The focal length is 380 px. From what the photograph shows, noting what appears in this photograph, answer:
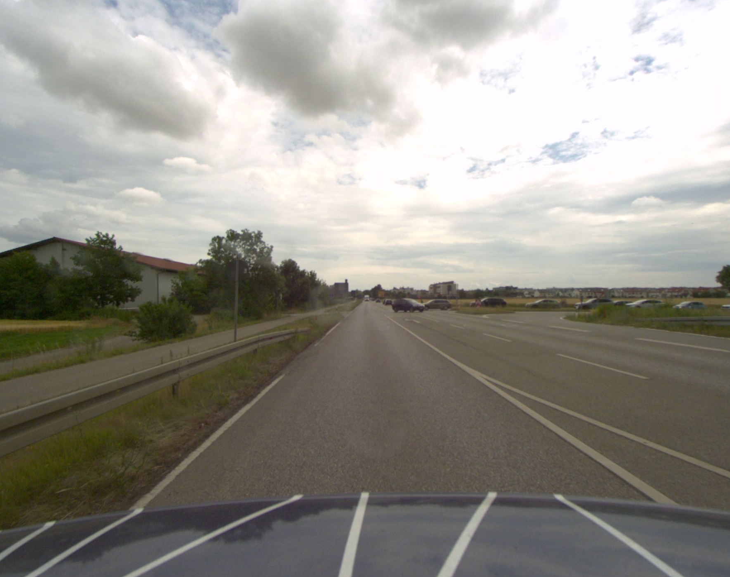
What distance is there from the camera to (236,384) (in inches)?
268

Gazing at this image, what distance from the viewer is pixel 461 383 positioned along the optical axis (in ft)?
23.8

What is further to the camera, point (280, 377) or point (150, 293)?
point (150, 293)

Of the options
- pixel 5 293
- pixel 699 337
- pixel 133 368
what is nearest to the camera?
pixel 133 368

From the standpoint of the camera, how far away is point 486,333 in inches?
657

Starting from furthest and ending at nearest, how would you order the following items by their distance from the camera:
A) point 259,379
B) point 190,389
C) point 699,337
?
point 699,337, point 259,379, point 190,389

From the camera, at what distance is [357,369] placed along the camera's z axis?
8.98m

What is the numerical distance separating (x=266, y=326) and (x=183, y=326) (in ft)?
25.6

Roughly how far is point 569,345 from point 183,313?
1681cm

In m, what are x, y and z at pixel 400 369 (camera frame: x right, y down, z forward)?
(0.83, 1.93, 8.81)

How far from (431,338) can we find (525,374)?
7469 millimetres

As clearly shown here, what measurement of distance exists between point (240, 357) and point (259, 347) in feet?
5.29

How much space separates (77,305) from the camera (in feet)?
117

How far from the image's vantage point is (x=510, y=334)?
15.9 m

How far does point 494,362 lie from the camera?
9.45 m

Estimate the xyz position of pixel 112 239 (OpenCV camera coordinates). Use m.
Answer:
(-26.86, -5.14, 40.31)

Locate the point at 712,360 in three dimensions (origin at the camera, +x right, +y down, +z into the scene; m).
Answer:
(8.16, 1.70, 8.77)

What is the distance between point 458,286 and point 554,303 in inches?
539

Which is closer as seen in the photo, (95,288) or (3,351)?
(3,351)

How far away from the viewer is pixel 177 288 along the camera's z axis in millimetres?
49340

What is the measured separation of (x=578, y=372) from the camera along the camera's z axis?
7878mm

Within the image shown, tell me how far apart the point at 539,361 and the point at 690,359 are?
3513mm

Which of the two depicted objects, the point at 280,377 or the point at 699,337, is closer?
the point at 280,377
